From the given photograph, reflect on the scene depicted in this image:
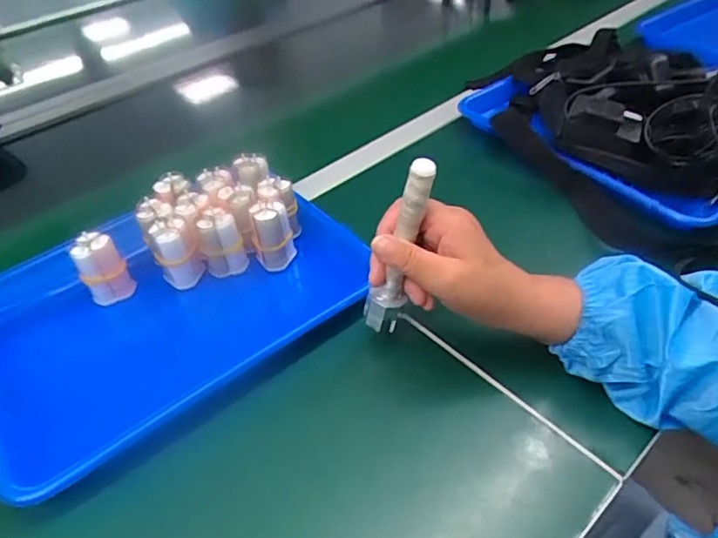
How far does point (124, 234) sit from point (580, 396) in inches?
17.70

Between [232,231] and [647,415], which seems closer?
[647,415]

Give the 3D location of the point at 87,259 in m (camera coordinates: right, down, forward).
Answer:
(-0.236, -0.008, 0.460)

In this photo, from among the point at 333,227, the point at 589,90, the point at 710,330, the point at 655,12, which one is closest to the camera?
the point at 710,330

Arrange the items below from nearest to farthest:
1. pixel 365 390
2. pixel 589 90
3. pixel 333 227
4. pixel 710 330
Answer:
pixel 710 330
pixel 365 390
pixel 333 227
pixel 589 90

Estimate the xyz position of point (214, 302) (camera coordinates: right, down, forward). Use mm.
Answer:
(-143, 33, 527)

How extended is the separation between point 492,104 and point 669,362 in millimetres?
460

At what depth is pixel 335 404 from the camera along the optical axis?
0.465 m

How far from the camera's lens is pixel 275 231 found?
1.589ft

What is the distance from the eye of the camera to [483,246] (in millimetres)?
366

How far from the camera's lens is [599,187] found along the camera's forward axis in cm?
57.7

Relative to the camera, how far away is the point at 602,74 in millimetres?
634

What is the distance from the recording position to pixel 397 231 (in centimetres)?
37.8

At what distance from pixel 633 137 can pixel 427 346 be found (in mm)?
333

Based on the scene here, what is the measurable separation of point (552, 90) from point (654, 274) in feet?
1.273

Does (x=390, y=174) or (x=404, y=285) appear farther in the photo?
(x=390, y=174)

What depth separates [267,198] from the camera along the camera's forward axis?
496 mm

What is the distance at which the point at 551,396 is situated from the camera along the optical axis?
1.358ft

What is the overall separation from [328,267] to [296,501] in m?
0.221

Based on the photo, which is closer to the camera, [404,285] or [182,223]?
[404,285]

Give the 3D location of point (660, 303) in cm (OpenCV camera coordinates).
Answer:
(20.9, 2.4, 36.9)

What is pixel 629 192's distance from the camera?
55.6cm

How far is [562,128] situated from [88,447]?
0.559m
